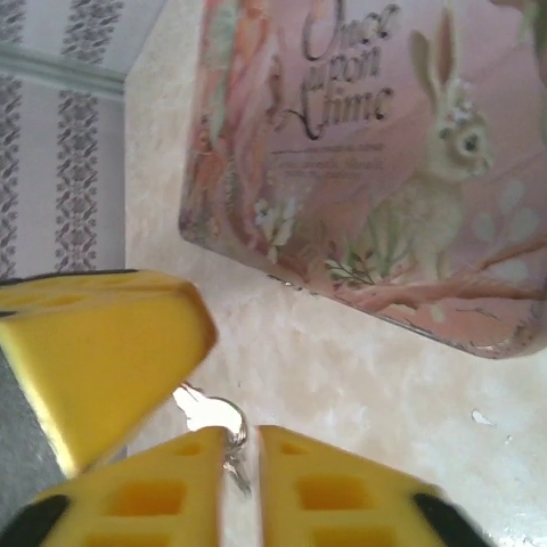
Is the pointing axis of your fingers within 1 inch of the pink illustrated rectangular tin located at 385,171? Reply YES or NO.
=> NO
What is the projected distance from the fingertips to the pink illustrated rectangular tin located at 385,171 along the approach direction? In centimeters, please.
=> 8.6 centimeters
